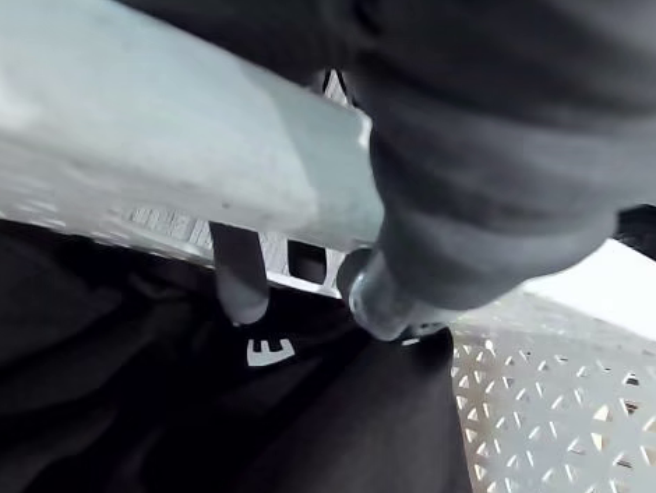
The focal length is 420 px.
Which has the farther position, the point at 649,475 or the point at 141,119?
the point at 649,475

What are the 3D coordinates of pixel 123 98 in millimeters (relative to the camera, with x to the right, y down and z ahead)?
(-30, -22, 66)

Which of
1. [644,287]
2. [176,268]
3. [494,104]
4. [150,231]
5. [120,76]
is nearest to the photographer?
[494,104]

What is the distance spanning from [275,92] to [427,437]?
0.422 ft

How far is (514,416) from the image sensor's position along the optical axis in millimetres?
179

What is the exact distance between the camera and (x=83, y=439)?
13.1 centimetres

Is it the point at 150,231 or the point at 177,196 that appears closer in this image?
the point at 177,196

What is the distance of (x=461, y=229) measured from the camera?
0.178ft

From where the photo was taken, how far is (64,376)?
143 millimetres

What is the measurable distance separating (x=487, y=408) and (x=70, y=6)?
19.9 cm

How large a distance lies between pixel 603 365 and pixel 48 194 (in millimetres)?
186

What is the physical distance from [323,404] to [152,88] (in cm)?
10.4

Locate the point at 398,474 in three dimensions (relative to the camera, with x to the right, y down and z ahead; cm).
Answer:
(2.3, 7.5, 13.3)

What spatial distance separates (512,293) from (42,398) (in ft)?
0.471

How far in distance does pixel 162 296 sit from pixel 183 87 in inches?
5.00

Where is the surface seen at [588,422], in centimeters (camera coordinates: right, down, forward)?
(10.3, 6.9, 15.7)

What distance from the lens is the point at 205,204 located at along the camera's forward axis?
8.2 centimetres

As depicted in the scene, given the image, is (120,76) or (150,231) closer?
(120,76)

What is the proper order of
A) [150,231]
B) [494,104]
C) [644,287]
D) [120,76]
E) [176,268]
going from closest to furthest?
[494,104] → [120,76] → [644,287] → [150,231] → [176,268]

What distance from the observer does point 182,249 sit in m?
0.148

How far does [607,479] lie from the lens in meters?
0.150

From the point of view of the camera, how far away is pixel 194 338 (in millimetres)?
168

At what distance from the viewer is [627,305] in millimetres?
103
